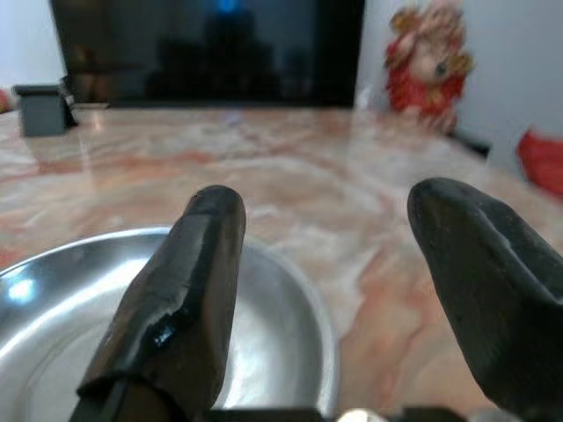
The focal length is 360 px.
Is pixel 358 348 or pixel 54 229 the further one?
pixel 54 229

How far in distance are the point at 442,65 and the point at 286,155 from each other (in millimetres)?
1009

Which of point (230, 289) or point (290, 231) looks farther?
point (290, 231)

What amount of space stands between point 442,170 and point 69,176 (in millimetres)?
473

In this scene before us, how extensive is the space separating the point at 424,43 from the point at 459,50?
0.472 ft

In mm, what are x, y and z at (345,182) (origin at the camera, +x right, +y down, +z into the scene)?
(77, -31, 423)

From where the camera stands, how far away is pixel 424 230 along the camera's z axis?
0.095m

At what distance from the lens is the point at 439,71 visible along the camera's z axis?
4.065ft

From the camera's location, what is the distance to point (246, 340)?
0.185 m

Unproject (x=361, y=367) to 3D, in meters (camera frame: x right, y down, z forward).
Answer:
(0.039, 0.078, 0.172)

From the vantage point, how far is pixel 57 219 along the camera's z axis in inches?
12.77

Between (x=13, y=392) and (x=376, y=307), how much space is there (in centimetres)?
19.2

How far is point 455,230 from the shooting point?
0.257 ft

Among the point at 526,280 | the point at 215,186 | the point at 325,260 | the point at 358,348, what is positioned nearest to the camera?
the point at 526,280

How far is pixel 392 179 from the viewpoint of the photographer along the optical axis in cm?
43.2

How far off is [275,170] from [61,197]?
243 millimetres

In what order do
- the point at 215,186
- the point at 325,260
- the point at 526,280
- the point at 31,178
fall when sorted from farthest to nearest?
the point at 31,178 → the point at 325,260 → the point at 215,186 → the point at 526,280

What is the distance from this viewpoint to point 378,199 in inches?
14.92

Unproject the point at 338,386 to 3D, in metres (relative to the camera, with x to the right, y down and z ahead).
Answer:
(0.026, 0.080, 0.158)

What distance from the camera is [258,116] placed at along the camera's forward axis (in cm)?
75.5

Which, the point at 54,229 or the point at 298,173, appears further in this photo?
the point at 298,173

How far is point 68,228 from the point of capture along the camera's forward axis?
1.015 feet

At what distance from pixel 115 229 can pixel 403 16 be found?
4.381 ft
